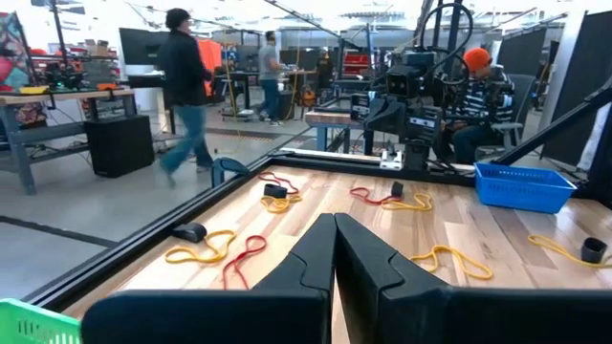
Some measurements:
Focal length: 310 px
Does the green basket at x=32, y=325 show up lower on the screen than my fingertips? yes
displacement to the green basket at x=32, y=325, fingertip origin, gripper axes 23.1 cm to the left / 14.2 cm down / 9.3 cm forward
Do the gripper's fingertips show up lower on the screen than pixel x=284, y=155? yes
